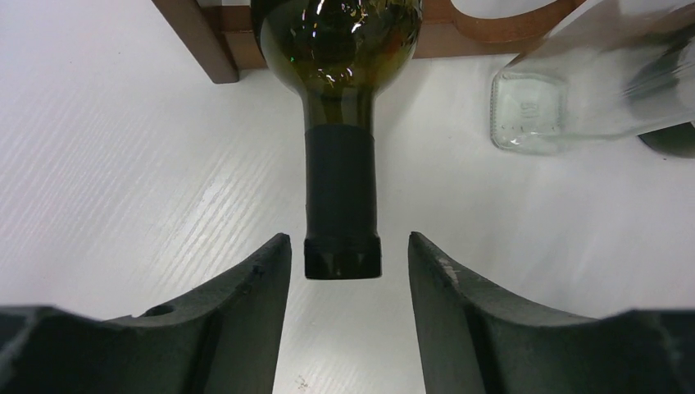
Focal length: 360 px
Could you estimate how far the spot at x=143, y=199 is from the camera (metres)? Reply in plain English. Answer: Along the camera's viewing axis, the spot at x=143, y=199 is 0.199m out.
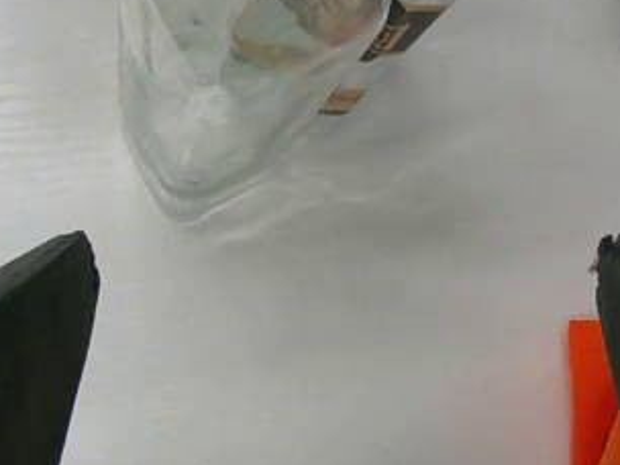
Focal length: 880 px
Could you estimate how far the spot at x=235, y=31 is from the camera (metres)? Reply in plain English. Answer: Along the camera's viewing axis, the spot at x=235, y=31 is 0.192m out.
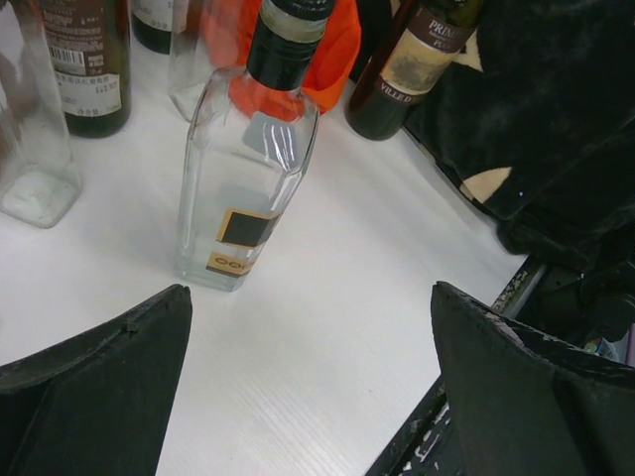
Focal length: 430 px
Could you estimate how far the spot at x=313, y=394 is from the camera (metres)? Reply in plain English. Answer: Along the camera's viewing axis, the spot at x=313, y=394 is 0.369m out.
